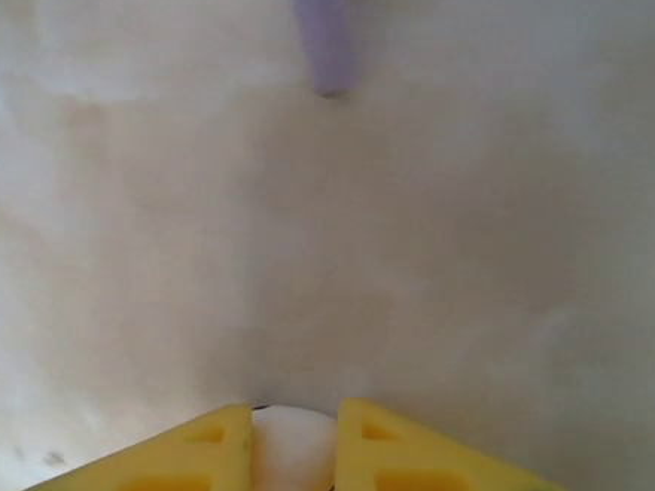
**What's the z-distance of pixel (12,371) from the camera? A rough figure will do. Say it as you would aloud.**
Twelve centimetres

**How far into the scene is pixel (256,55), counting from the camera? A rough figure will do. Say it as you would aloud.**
Eight centimetres

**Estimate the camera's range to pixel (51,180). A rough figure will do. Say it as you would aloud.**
Ten centimetres

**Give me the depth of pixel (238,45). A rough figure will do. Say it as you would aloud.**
Eight centimetres

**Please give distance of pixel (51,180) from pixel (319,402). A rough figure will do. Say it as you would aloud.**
Six centimetres

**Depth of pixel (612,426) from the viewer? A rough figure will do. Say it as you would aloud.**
Eight centimetres

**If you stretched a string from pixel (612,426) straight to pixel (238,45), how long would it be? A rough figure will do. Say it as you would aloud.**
Eight centimetres

